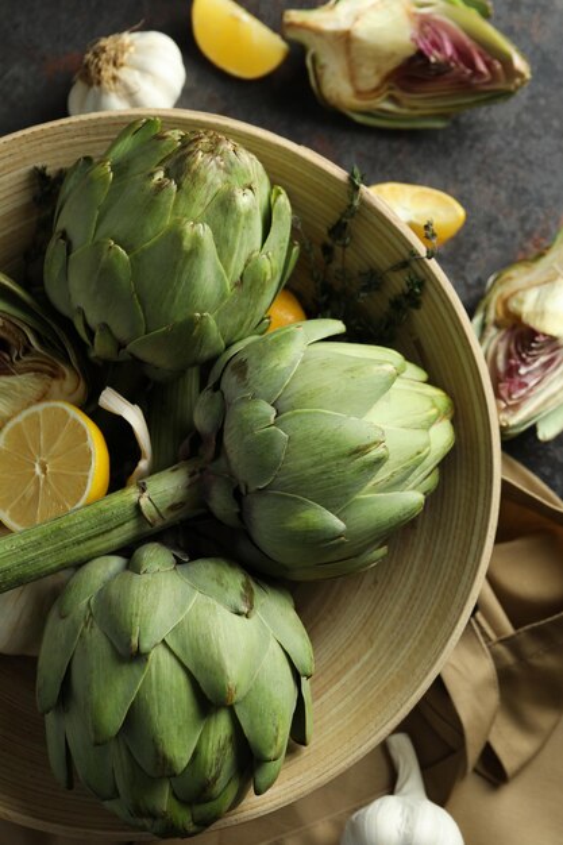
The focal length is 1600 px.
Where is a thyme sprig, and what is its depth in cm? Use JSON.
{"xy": [362, 284], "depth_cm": 71.1}
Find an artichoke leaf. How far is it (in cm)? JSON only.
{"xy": [165, 717], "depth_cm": 61.1}
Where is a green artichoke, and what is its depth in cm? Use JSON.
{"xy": [173, 686], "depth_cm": 61.2}
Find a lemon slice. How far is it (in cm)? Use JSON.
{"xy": [423, 208], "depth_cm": 79.8}
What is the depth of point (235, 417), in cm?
62.3
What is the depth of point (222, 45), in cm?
81.2
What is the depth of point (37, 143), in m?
0.691
